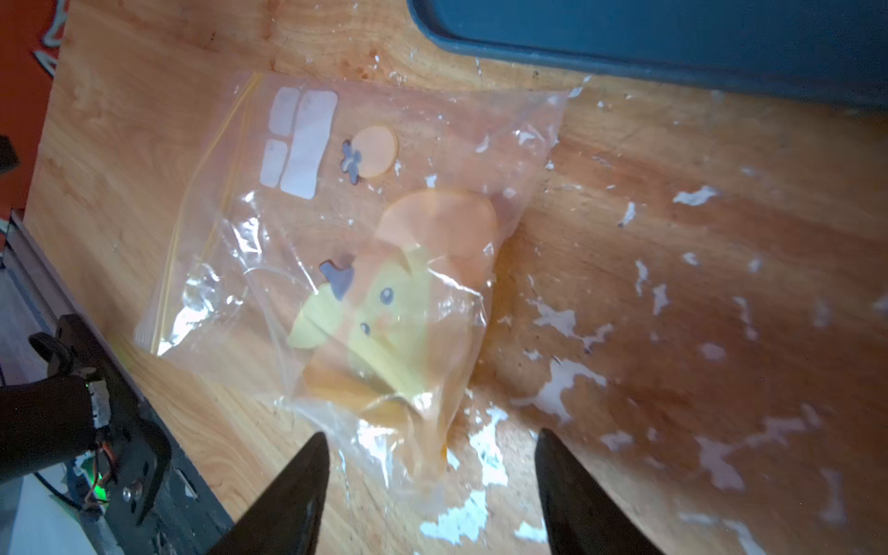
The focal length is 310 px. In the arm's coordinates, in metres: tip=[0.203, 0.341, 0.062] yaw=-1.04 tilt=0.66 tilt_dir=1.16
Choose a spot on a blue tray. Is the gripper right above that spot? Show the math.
Blue tray: pixel (732, 58)
Spot straight below the gripper: (480, 399)
Error right in the picture: about 0.088 m
Error up in the picture: about 0.118 m
Picture right, in the arm's axes = (cos(yaw), sin(yaw)) = (cos(-1.04), sin(-1.04)) = (0.506, -0.862)
Picture up, in the arm's axes = (-sin(yaw), cos(yaw)) = (0.862, 0.506)
Move = error right * picture right + error up * picture up = 0.088 * (0.506, -0.862) + 0.118 * (0.862, 0.506) = (0.146, -0.016) m
Goal = tip + move = (0.203, 0.341) + (0.146, -0.016) = (0.349, 0.325) m
Length of the move = sqrt(0.146^2 + (-0.016)^2) = 0.147 m
Lined up (within 0.02 m)? 0.147 >= 0.02, so no
